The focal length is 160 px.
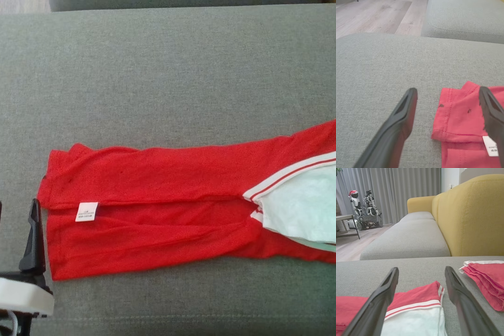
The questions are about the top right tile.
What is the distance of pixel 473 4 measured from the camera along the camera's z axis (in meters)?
0.80

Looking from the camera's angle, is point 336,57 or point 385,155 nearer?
point 385,155

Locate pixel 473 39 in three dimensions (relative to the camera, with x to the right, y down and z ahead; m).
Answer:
(0.211, -0.176, 0.586)

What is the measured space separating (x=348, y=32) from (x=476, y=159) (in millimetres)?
1399

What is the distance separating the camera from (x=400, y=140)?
77 mm

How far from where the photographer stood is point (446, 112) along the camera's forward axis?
0.19 metres

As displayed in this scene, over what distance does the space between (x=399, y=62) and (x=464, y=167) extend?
22.3cm

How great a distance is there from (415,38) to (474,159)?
0.35 meters

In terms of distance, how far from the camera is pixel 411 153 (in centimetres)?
18.0

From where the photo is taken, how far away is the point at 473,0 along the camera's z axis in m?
0.86

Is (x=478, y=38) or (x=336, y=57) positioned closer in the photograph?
(x=336, y=57)

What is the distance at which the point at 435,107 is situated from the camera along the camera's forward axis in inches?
8.84

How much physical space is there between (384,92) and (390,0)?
7.634 ft

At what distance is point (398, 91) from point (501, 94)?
15.2 centimetres

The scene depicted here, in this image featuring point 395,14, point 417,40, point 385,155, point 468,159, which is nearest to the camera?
point 385,155

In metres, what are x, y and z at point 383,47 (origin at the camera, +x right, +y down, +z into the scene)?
(-0.083, -0.085, 0.374)

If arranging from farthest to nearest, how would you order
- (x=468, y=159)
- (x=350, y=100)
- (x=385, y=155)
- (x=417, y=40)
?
(x=417, y=40) > (x=350, y=100) > (x=468, y=159) > (x=385, y=155)

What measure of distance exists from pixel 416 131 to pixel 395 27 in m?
1.38

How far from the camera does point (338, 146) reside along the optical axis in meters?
0.19

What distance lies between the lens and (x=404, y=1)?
2.23 meters

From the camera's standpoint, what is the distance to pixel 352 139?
0.20 metres

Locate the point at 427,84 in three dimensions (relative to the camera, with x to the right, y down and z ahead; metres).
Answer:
(0.014, 0.000, 0.261)

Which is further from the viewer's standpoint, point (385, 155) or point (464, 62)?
point (464, 62)
